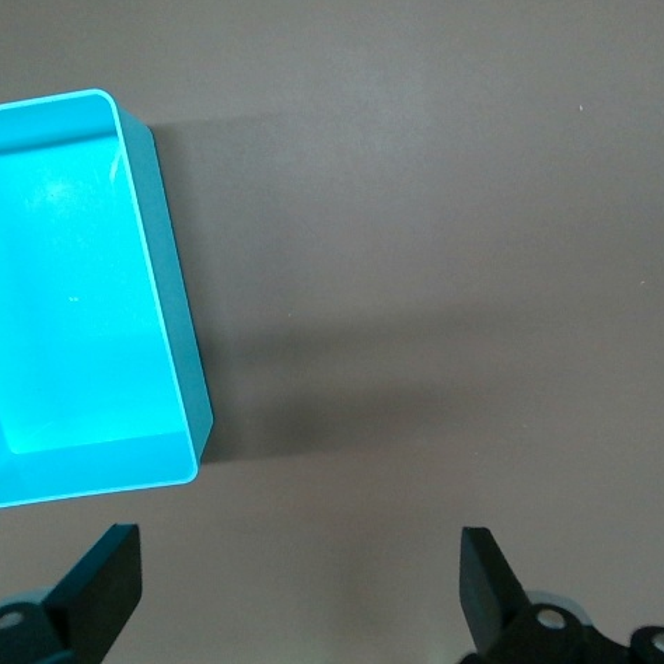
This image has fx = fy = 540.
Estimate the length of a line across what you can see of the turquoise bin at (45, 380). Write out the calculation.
Physical size ≈ 31.9 cm
Opposite edges: (0, 105), (64, 497)
Size in pixels = √((64 - 0)² + (497 - 105)²) = 397 px
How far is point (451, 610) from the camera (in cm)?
61.1
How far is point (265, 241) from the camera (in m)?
0.52
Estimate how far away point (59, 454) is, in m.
0.55
